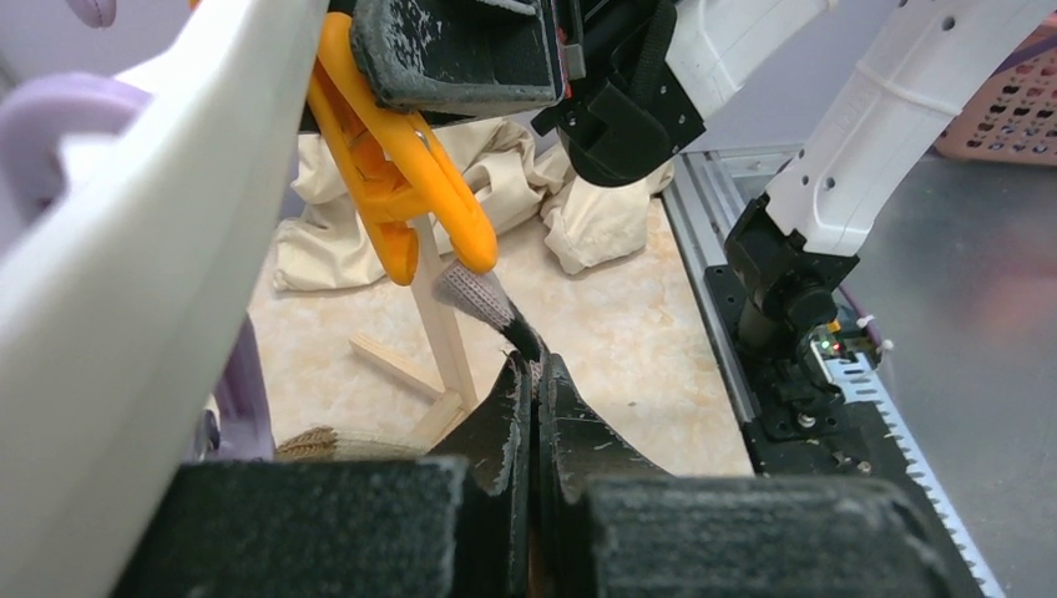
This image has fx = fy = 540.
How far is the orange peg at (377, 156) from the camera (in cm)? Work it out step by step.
Real span ≈ 2.0 cm
Endpoints: (341, 175), (431, 130)
Span in pixels = √((431 - 341)² + (175 - 130)²) = 101 px
Distance = focal length × real span / span in pixels = 540 × 2.0 / 101 = 10.7 cm
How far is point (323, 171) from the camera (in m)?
0.563
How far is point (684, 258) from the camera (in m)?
0.592
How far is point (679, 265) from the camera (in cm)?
58.5
